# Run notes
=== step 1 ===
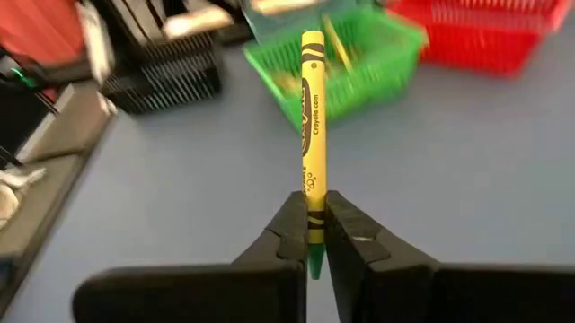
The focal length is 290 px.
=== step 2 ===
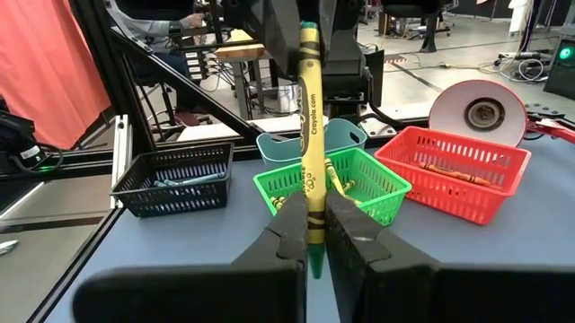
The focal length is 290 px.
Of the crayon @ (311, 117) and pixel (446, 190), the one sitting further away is pixel (446, 190).
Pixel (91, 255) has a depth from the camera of 36cm.
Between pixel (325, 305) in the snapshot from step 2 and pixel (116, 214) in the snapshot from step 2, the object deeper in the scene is pixel (116, 214) in the snapshot from step 2.
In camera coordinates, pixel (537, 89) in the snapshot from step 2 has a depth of 266cm.
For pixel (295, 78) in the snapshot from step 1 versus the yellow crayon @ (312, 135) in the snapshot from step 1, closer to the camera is the yellow crayon @ (312, 135) in the snapshot from step 1.
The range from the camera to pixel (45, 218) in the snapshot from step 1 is 29cm.
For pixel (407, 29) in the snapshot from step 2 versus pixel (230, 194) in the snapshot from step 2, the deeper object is pixel (407, 29) in the snapshot from step 2.
